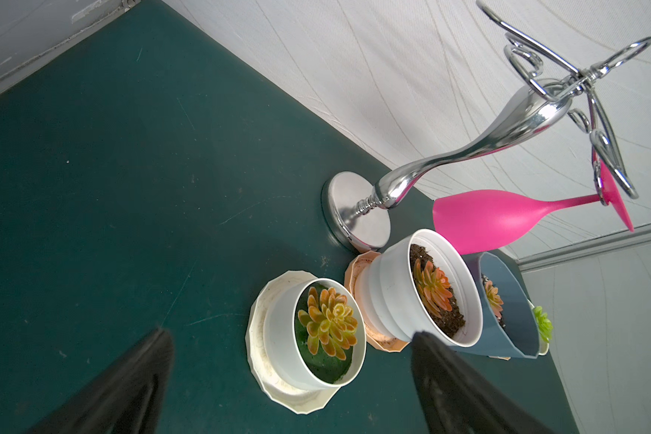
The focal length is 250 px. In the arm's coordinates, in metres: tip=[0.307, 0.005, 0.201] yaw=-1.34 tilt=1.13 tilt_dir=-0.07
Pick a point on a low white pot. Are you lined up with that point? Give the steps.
Low white pot: at (279, 327)
Spot straight below the gripper: (182, 362)
Error right in the image ≈ 0.071 m
Error up in the image ≈ 0.026 m
Image right, in the arm's axes = (cos(yaw), sin(yaw)) = (cos(-1.34), sin(-1.34)) = (0.229, -0.973)
Image up, in the arm's axes = (-sin(yaw), cos(yaw)) = (0.973, 0.229)
Move = error right × image right + error up × image up = 0.071 × (0.229, -0.973) + 0.026 × (0.973, 0.229) = (0.042, -0.063) m
New position = tip + move = (0.307, 0.005) + (0.042, -0.063) = (0.349, -0.058) m
Length of the move = √(0.042² + (-0.063)²) = 0.076 m
Lined up (within 0.02 m)? 0.076 ≥ 0.02, so no
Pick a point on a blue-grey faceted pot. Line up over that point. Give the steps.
Blue-grey faceted pot: at (498, 346)
Spot straight below the gripper: (182, 362)
Error right in the image ≈ 0.370 m
Error up in the image ≈ 0.020 m
Image right, in the arm's axes = (cos(yaw), sin(yaw)) = (cos(-1.34), sin(-1.34)) = (0.229, -0.973)
Image up, in the arm's axes = (-sin(yaw), cos(yaw)) = (0.973, 0.229)
Move = error right × image right + error up × image up = 0.370 × (0.229, -0.973) + 0.020 × (0.973, 0.229) = (0.104, -0.355) m
New position = tip + move = (0.307, 0.005) + (0.104, -0.355) = (0.411, -0.350) m
Length of the move = √(0.104² + (-0.355)²) = 0.370 m
Lined up before the move (within 0.02 m)? 0.370 ≥ 0.02, so no
